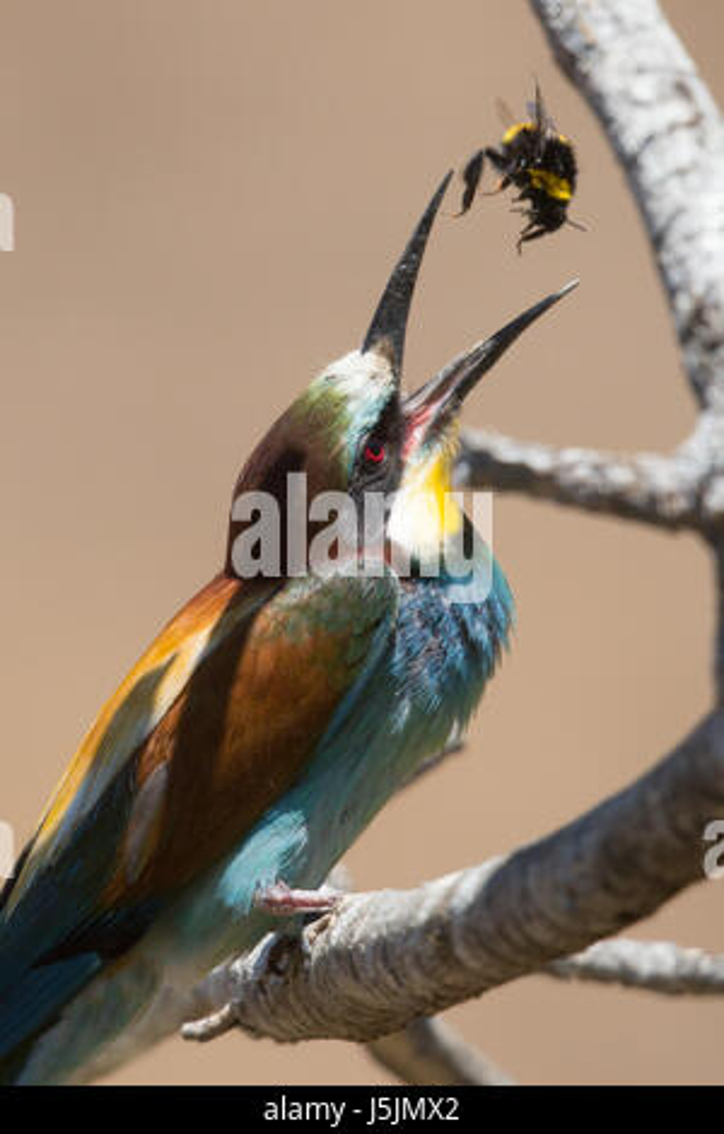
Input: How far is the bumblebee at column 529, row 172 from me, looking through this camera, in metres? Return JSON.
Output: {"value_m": 0.48}
